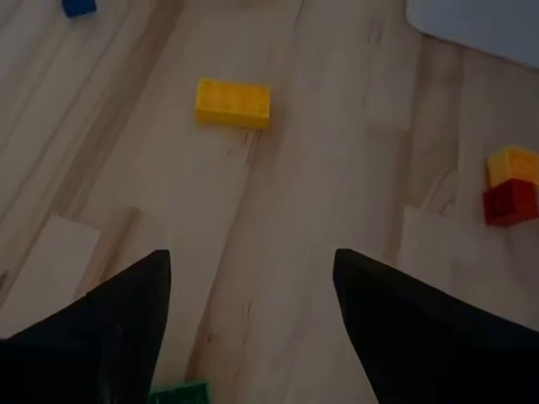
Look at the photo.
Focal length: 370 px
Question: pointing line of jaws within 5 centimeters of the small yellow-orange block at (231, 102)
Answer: Yes.

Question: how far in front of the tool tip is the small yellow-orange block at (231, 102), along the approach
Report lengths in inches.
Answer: About 8.7 inches.

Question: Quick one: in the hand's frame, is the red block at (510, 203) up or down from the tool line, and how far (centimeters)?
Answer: Down: 4.5 centimeters.

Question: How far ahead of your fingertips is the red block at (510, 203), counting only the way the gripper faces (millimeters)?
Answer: About 185 millimeters.

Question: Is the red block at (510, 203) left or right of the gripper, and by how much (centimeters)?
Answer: Right: 22.7 centimeters.

